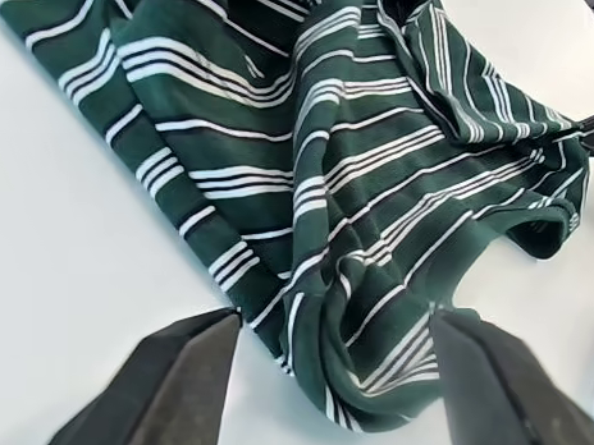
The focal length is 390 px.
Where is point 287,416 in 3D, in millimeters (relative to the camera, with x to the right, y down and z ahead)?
(-3, 66, 125)

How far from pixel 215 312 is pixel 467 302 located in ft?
0.491

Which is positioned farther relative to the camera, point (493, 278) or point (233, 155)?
point (493, 278)

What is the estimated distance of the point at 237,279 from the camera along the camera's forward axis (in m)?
0.137

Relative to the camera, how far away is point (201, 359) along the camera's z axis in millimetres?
74

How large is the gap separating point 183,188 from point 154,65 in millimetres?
44

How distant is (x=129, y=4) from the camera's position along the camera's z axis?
6.30 inches

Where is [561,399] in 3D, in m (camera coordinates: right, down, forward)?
(0.042, 0.028, 0.056)

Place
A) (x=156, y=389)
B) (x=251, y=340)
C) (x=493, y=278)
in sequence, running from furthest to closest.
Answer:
(x=493, y=278) > (x=251, y=340) > (x=156, y=389)

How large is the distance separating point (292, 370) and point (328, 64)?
0.134 meters

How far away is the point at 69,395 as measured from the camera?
0.350 feet

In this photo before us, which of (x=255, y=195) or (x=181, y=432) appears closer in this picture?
(x=181, y=432)

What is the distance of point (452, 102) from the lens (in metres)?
0.250

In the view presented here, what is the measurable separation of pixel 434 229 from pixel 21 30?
0.181m

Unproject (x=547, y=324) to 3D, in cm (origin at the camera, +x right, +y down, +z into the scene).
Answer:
(15.2, 6.1, 22.1)

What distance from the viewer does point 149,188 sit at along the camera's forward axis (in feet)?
0.466

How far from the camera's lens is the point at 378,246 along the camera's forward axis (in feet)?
0.549

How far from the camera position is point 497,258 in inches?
8.79

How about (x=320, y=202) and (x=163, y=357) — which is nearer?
(x=163, y=357)

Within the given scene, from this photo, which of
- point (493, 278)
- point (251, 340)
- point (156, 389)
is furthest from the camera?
point (493, 278)

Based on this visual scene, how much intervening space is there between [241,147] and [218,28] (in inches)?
1.96

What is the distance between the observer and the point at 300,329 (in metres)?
0.125
